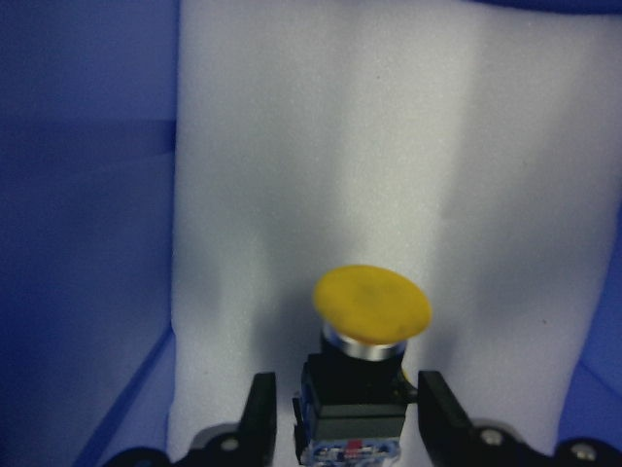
distance left right from fingers to the white foam (meters)? 0.033 right
To point my fingers straight at the white foam, up or down in my image? up
How far does the camera sit from the white foam (meters)? Leave out the unit. 0.170
